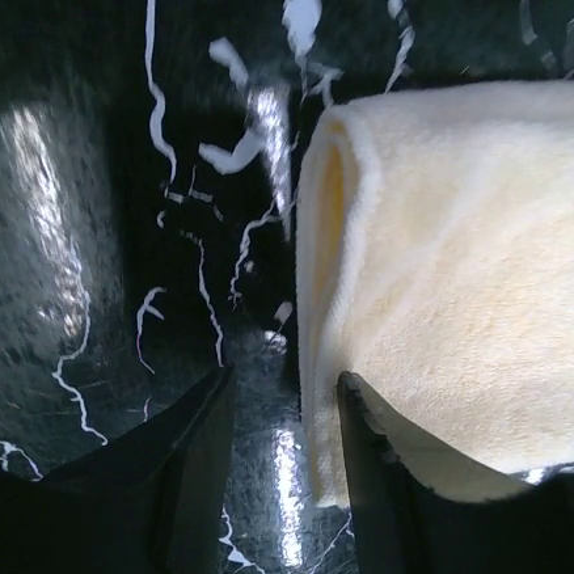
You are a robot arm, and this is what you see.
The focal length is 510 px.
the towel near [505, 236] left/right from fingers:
right: 58 millimetres
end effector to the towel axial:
23 millimetres
